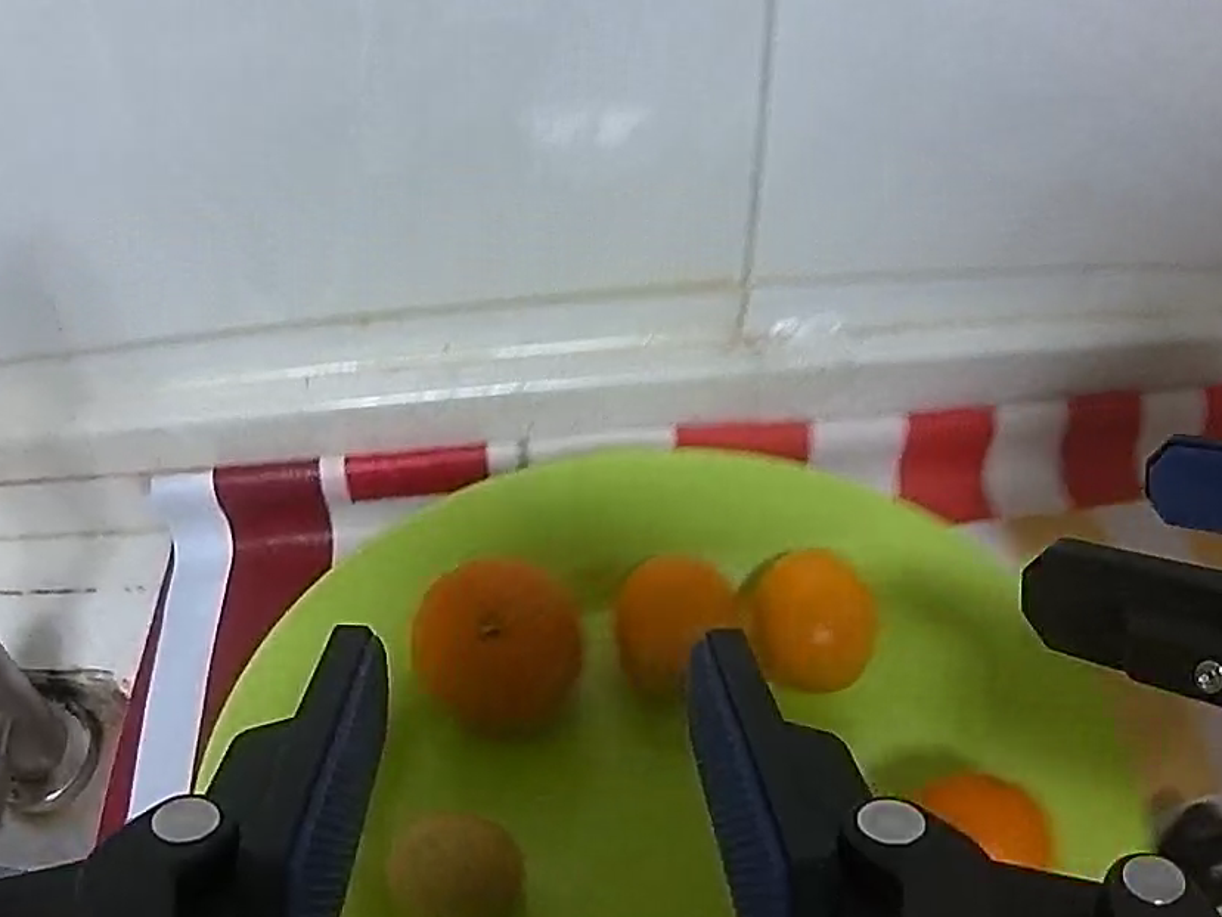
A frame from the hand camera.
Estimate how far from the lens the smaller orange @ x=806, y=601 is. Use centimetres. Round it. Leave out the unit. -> 20
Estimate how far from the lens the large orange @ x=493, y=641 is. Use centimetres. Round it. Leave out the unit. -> 20
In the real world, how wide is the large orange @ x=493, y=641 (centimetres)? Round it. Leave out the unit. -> 4
